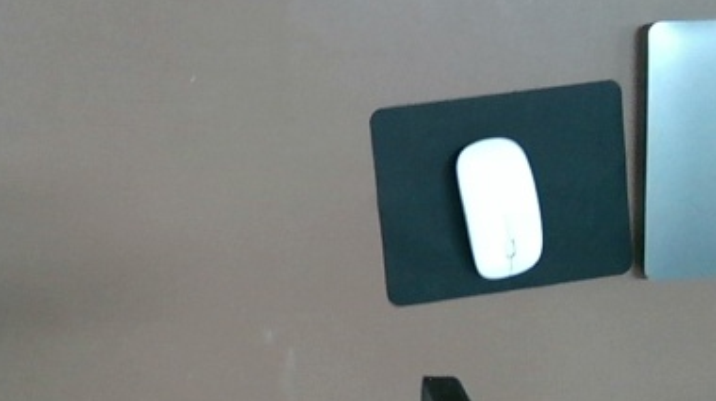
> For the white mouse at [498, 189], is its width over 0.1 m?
No
